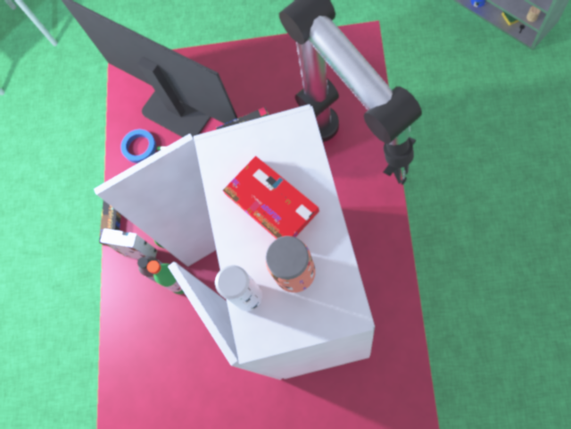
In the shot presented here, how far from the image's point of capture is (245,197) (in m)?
1.046

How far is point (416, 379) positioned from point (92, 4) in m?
2.656

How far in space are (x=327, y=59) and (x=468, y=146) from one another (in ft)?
5.112

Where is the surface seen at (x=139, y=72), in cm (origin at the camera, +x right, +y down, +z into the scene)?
(-44.7, -43.3, 176.6)

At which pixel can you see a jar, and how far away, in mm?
[290, 264], 902 mm

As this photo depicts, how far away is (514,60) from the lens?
2723mm

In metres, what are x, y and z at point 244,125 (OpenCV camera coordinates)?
(-0.081, -0.172, 1.119)

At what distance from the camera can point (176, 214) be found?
1368 millimetres

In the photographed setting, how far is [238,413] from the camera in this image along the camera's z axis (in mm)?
1553

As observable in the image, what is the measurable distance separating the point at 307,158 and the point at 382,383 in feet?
2.442

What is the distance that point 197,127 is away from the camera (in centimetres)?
182.8

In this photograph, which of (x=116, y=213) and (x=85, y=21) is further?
(x=116, y=213)

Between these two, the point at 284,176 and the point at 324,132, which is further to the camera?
the point at 324,132

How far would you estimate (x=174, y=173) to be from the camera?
1201mm

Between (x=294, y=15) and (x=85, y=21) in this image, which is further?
(x=85, y=21)

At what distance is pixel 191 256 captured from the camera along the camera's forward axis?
1.641 meters

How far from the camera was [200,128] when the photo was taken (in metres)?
1.826

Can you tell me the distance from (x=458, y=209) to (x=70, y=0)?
68.94 inches
